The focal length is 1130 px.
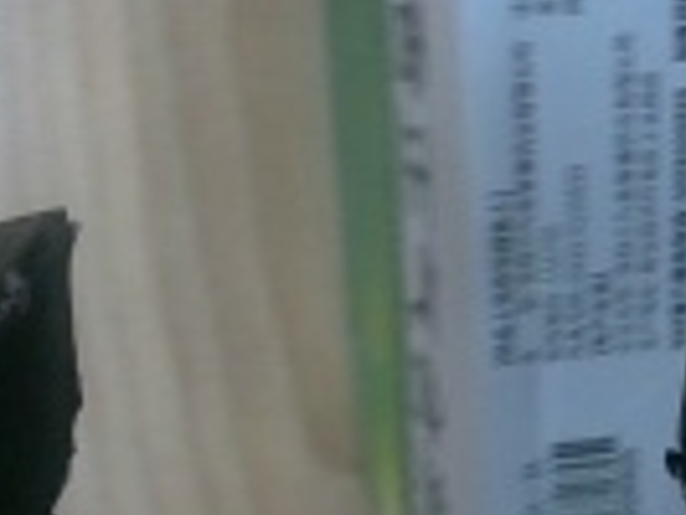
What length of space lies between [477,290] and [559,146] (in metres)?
0.02

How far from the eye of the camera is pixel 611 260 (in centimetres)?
13.0

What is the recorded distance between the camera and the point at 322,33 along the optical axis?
0.691 ft

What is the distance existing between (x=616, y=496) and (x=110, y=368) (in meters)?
0.12

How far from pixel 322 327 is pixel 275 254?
18 mm

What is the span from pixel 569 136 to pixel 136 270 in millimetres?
114

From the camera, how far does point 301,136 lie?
216 mm

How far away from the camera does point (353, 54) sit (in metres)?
0.19

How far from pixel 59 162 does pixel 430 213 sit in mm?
93

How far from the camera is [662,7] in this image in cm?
12.2

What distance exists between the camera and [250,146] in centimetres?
21.4

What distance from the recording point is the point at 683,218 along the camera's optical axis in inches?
5.10

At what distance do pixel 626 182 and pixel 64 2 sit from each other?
4.61 inches

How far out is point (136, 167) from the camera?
21.2 cm

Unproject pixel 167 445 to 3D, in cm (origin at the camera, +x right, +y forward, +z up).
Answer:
(-3.6, 22.9, -3.9)

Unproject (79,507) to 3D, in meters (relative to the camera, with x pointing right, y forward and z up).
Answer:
(-0.055, 0.229, -0.052)

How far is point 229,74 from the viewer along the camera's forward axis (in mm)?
210

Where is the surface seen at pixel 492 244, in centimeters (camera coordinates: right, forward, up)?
(1.7, 12.7, 0.1)
